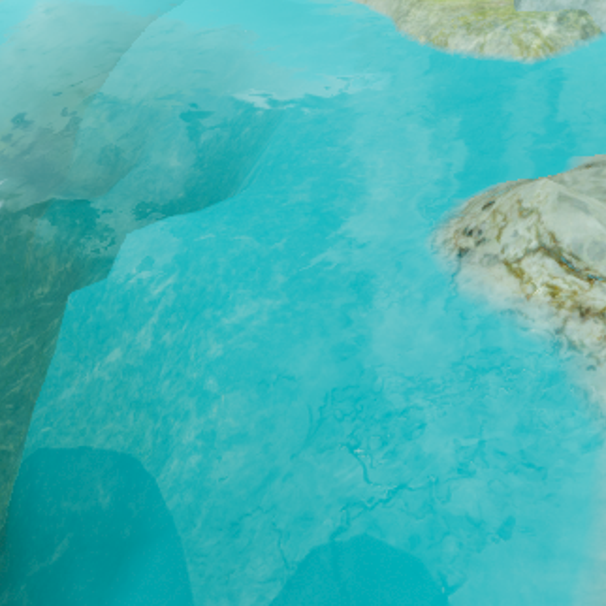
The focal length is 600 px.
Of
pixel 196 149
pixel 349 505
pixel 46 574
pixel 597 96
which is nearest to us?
pixel 349 505

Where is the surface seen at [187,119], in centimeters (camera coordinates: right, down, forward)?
(-349, -550, 1790)

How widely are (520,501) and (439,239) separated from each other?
12.4 ft

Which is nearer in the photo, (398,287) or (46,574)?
(398,287)

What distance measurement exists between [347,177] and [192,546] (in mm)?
6594

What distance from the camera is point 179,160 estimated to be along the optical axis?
17288mm

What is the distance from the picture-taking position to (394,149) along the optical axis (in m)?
11.2

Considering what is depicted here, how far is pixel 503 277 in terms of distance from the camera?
7411 millimetres

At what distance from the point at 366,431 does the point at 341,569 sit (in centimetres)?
156

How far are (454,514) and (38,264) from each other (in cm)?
1594

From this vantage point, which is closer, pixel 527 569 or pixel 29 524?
pixel 527 569

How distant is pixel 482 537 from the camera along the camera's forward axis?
5.41 m

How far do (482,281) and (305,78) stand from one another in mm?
9797

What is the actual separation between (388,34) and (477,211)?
29.6 feet

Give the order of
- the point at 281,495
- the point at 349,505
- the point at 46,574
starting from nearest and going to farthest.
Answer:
the point at 349,505 → the point at 281,495 → the point at 46,574

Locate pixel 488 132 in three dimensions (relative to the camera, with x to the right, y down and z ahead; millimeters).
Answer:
(3350, -3108, 11173)

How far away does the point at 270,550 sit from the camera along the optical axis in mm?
6377

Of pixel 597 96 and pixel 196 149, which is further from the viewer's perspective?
pixel 196 149

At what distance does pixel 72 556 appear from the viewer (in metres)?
8.51

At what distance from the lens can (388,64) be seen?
566 inches

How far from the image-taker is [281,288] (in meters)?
8.62

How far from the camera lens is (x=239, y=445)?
24.4 ft

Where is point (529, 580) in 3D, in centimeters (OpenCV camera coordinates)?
(187, 230, 508)
